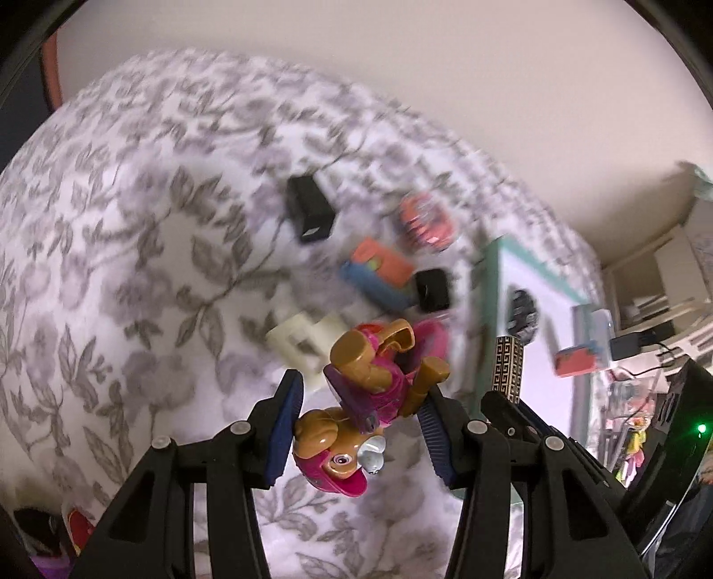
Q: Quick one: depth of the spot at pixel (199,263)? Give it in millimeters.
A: 204 mm.
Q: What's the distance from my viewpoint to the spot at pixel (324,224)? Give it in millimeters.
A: 223 mm.
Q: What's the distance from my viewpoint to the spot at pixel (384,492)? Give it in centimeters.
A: 19 cm.
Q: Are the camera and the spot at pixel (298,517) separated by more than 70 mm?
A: Yes.
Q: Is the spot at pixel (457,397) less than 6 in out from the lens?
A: No.
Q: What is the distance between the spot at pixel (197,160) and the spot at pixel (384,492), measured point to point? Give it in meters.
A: 0.37 m.
